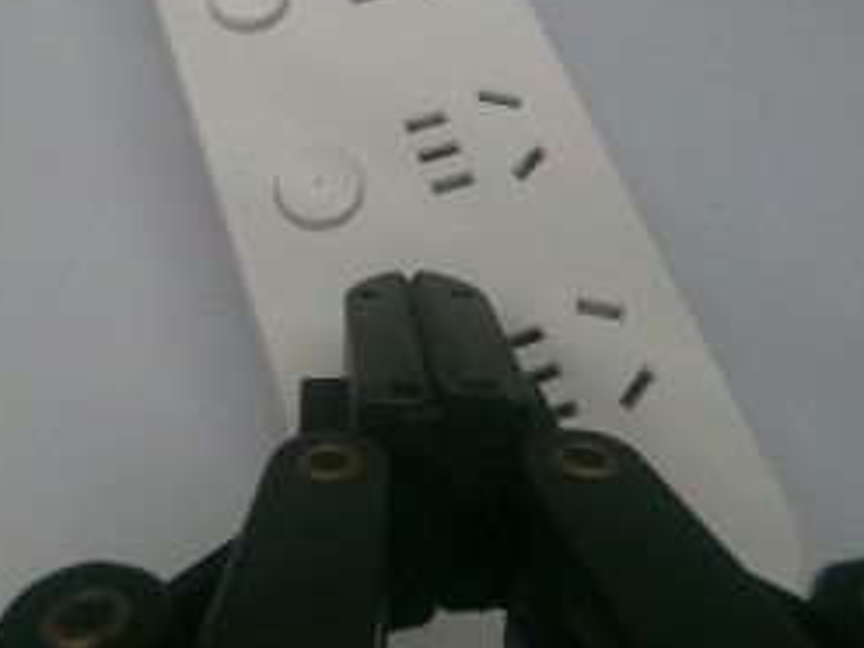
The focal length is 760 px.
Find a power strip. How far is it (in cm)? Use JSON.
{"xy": [404, 152], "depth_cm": 13.1}
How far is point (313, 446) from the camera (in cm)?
7.2
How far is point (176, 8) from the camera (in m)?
0.141
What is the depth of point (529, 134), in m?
0.132
